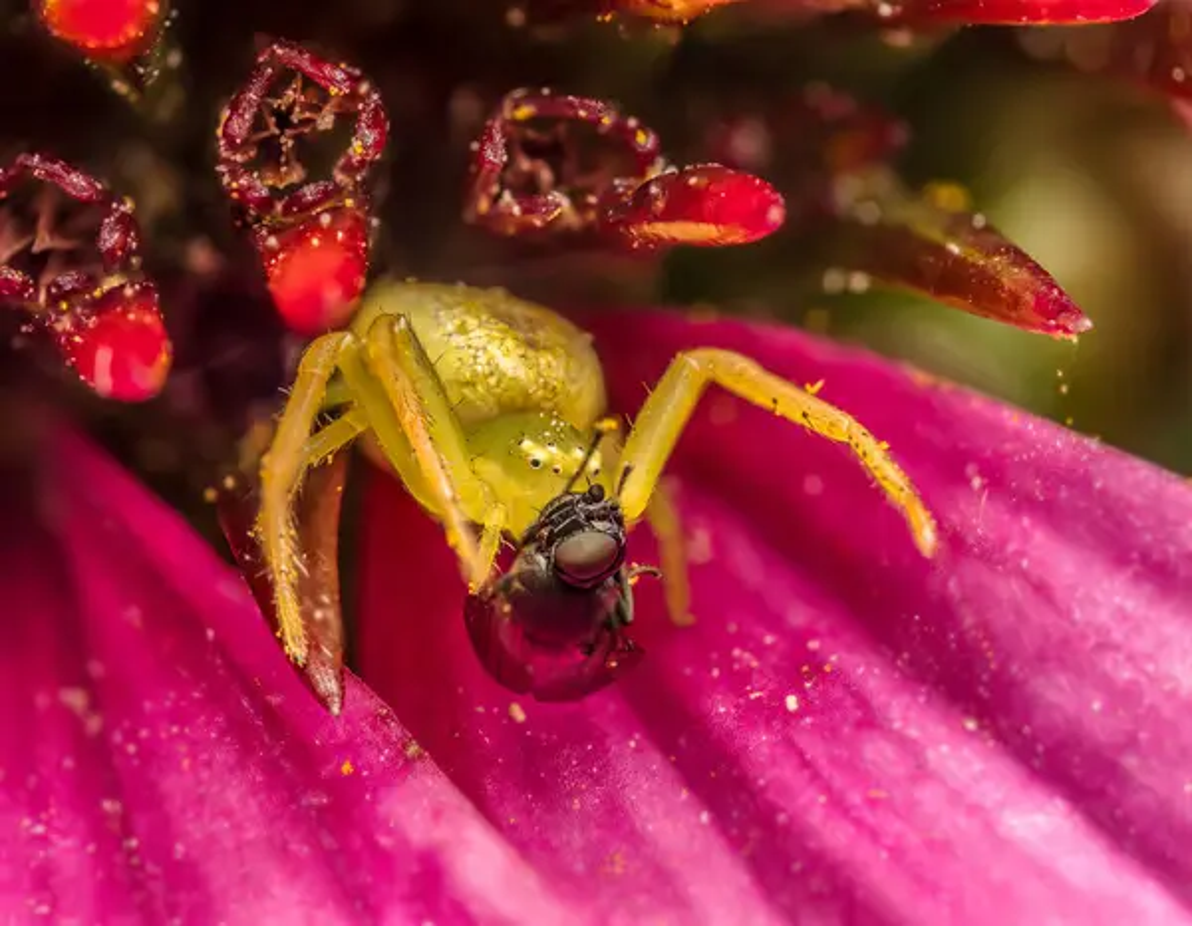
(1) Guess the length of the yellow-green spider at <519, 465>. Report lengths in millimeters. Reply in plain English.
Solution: Looks like 12mm.
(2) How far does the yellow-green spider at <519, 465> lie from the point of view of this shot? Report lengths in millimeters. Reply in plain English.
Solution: That's 55mm.
